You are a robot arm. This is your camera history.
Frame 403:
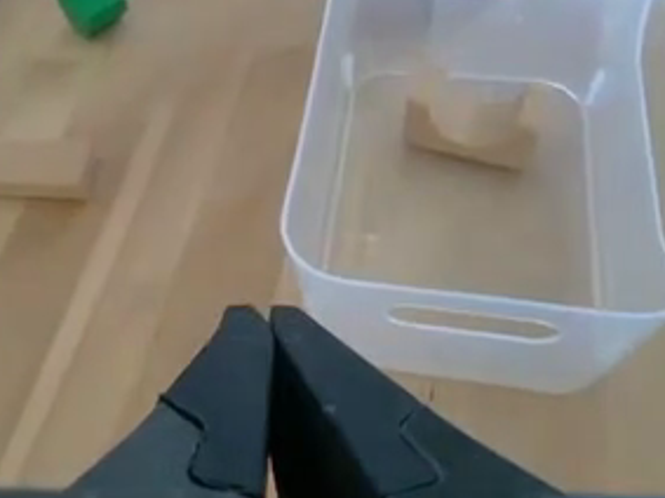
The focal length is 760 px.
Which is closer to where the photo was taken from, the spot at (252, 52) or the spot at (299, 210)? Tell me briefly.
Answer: It looks like the spot at (299, 210) is nearer.
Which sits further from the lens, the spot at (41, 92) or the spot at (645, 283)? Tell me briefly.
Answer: The spot at (41, 92), it's more distant.
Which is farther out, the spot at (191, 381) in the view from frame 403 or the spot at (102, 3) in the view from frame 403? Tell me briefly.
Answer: The spot at (102, 3) in the view from frame 403, I'd say.
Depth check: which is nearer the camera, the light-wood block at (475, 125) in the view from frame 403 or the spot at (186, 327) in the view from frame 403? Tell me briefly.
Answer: The spot at (186, 327) in the view from frame 403, it seems.
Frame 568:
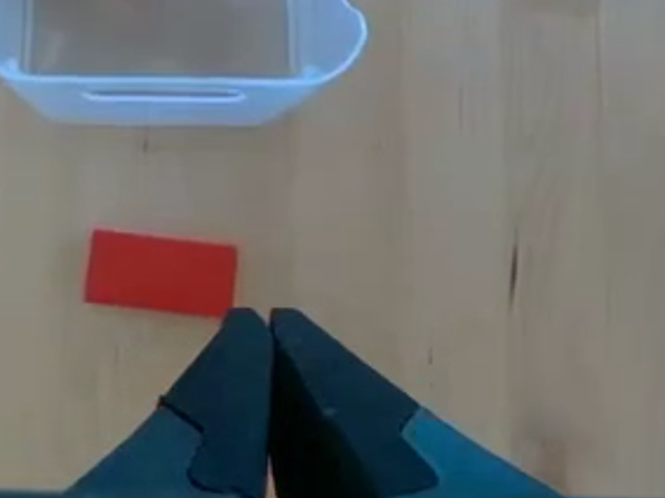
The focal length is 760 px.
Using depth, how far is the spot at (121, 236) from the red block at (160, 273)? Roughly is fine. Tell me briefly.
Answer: ~2 centimeters
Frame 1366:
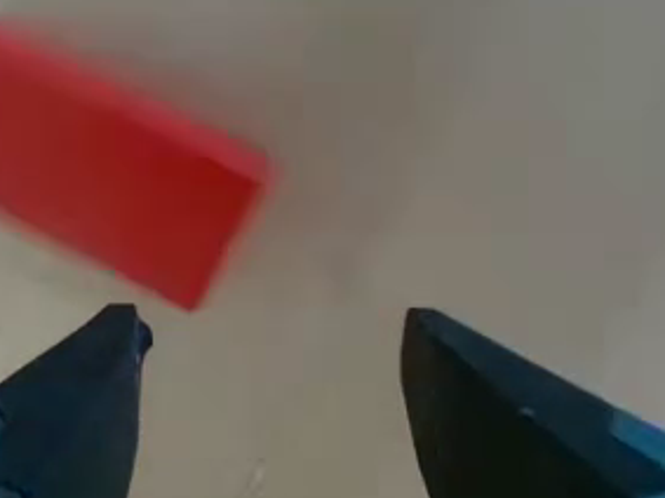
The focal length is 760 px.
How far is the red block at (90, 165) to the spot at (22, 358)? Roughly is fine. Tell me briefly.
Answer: Close to 5 centimeters.
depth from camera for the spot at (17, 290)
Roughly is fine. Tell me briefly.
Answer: The spot at (17, 290) sits about 15 centimeters away.
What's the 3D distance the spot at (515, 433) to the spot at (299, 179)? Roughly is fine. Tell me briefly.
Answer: Estimated: 8 centimeters.
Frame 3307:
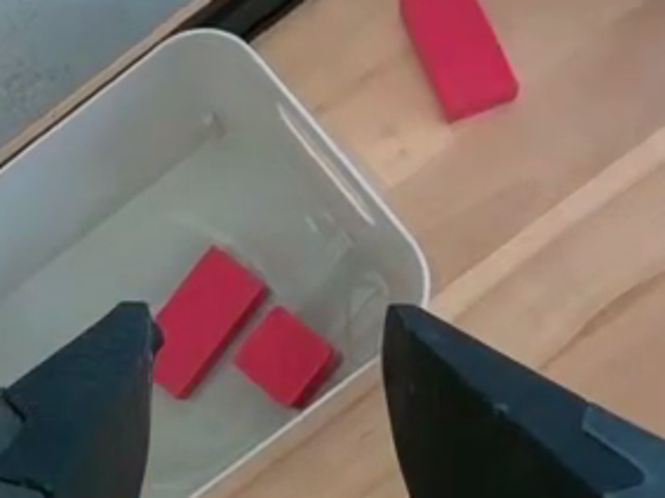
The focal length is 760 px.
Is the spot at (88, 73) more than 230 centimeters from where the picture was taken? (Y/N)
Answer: N
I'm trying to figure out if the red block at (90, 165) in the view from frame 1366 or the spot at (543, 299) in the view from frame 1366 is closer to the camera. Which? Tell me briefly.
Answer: The red block at (90, 165) in the view from frame 1366 sits closer.
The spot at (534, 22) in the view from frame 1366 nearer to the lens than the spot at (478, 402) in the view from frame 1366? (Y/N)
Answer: N
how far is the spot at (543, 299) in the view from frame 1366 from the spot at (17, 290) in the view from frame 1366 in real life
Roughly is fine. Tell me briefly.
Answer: About 11 centimeters, straight-line.
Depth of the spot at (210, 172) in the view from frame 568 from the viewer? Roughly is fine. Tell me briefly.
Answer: 33 centimeters.
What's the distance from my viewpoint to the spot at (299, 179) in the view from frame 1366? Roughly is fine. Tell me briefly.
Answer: I'd say 15 centimeters.
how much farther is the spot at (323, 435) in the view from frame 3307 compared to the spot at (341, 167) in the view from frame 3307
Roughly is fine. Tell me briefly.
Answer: Close to 5 centimeters.
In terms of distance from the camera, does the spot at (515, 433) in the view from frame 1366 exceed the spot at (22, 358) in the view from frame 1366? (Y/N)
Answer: N
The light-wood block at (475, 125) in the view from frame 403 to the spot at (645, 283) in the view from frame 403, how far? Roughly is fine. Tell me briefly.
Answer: Looks like 12 centimeters.
